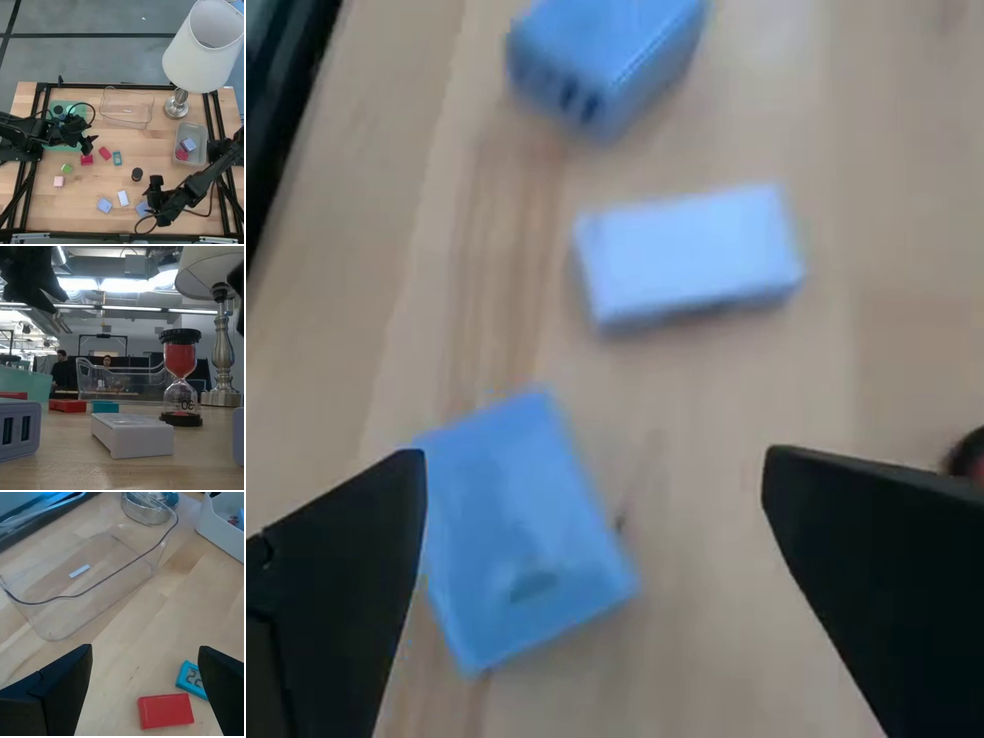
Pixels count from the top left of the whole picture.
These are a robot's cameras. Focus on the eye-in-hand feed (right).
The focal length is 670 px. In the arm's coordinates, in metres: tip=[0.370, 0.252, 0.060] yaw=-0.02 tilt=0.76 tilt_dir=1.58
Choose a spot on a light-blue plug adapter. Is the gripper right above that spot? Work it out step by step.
Light-blue plug adapter: pixel (513, 532)
Spot straight below the gripper: (591, 527)
Offset right in the image ≈ -0.018 m
Offset up in the image ≈ -0.001 m
Image right, in the arm's axes = (cos(yaw), sin(yaw)) = (cos(-0.02), sin(-0.02)) = (1.000, -0.020)
Image up, in the arm's axes = (-sin(yaw), cos(yaw)) = (0.020, 1.000)
Move = offset right * image right + offset up * image up = -0.018 * (1.000, -0.020) + (-0.001) * (0.020, 1.000) = (-0.018, -0.001) m
Goal = tip + move = (0.370, 0.252) + (-0.018, -0.001) = (0.352, 0.251) m
Length of the move = sqrt((-0.018)^2 + (-0.001)^2) = 0.018 m
Lined up (within 0.02 m)? 0.018 < 0.02, so yes
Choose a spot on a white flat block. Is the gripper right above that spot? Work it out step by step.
White flat block: pixel (688, 255)
Spot straight below the gripper: (591, 527)
Offset right in the image ≈ 0.030 m
Offset up in the image ≈ 0.080 m
Image right, in the arm's axes = (cos(yaw), sin(yaw)) = (cos(-0.02), sin(-0.02)) = (1.000, -0.020)
Image up, in the arm's axes = (-sin(yaw), cos(yaw)) = (0.020, 1.000)
Move = offset right * image right + offset up * image up = 0.030 * (1.000, -0.020) + 0.080 * (0.020, 1.000) = (0.032, 0.079) m
Goal = tip + move = (0.370, 0.252) + (0.032, 0.079) = (0.402, 0.331) m
Length of the move = sqrt(0.032^2 + 0.079^2) = 0.085 m
Lined up (within 0.02 m)? 0.085 >= 0.02, so no
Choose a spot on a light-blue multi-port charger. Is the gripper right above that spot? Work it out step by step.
Light-blue multi-port charger: pixel (603, 51)
Spot straight below the gripper: (591, 527)
Offset right in the image ≈ 0.008 m
Offset up in the image ≈ 0.147 m
Image right, in the arm's axes = (cos(yaw), sin(yaw)) = (cos(-0.02), sin(-0.02)) = (1.000, -0.020)
Image up, in the arm's axes = (-sin(yaw), cos(yaw)) = (0.020, 1.000)
Move = offset right * image right + offset up * image up = 0.008 * (1.000, -0.020) + 0.147 * (0.020, 1.000) = (0.011, 0.147) m
Goal = tip + move = (0.370, 0.252) + (0.011, 0.147) = (0.381, 0.399) m
Length of the move = sqrt(0.011^2 + 0.147^2) = 0.147 m
Lined up (within 0.02 m)? 0.147 >= 0.02, so no
